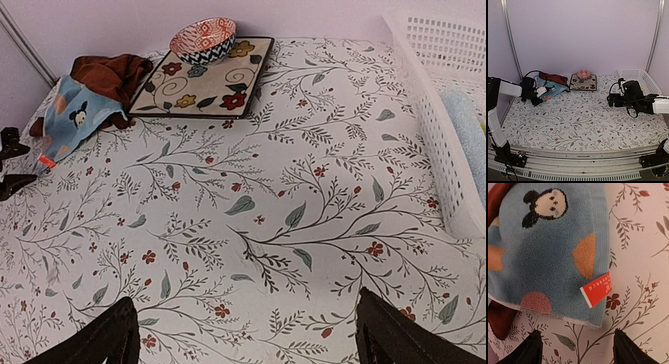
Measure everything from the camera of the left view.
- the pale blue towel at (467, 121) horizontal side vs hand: right
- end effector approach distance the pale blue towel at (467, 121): 0.142 metres
